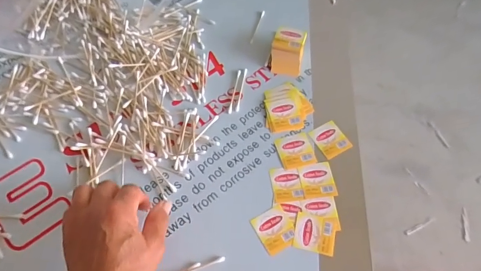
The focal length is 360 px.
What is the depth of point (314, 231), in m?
0.383
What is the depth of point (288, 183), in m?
0.411
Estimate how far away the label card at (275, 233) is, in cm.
38.5
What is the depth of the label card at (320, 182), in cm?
41.8
